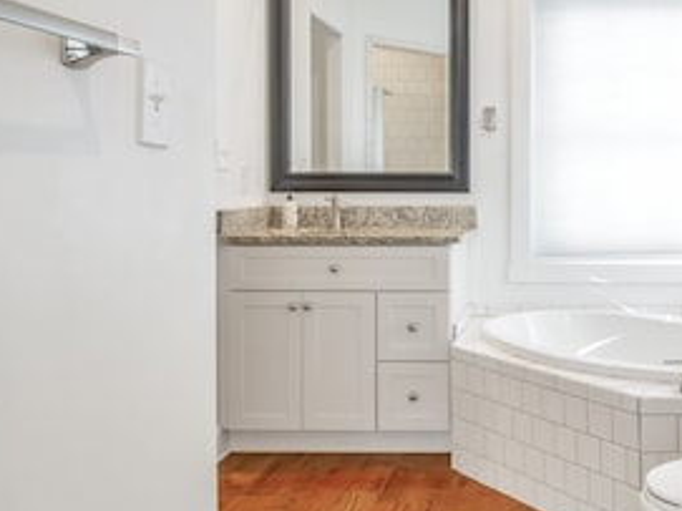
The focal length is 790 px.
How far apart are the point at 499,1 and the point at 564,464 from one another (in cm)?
204

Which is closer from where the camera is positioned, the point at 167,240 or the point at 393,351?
the point at 167,240

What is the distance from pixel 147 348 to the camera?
1.17 m

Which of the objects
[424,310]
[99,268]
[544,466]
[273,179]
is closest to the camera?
[99,268]

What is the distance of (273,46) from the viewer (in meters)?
3.67

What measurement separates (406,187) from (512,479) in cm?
139

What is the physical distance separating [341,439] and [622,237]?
4.90 ft

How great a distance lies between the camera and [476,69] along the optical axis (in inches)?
136

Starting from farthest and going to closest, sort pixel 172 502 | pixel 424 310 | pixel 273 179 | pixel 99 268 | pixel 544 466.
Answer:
pixel 273 179, pixel 424 310, pixel 544 466, pixel 172 502, pixel 99 268

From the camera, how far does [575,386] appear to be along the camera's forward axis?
2.46 m

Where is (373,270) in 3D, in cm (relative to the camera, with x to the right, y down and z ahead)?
(14, 6, 319)

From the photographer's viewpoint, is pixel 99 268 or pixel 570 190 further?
pixel 570 190

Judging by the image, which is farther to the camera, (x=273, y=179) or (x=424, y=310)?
(x=273, y=179)

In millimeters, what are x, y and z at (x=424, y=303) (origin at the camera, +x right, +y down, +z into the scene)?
(340, 188, 3155)

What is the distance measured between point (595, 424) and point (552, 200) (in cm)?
134

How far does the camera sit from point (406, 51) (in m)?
3.53

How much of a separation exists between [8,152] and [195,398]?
1.86 feet

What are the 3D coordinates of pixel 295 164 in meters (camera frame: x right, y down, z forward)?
(-0.19, -0.42, 3.70)

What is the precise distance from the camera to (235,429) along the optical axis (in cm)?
340

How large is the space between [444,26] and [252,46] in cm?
85

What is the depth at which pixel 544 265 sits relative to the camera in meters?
3.46

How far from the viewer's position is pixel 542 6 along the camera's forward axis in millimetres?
3400

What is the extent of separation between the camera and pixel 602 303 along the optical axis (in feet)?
11.1
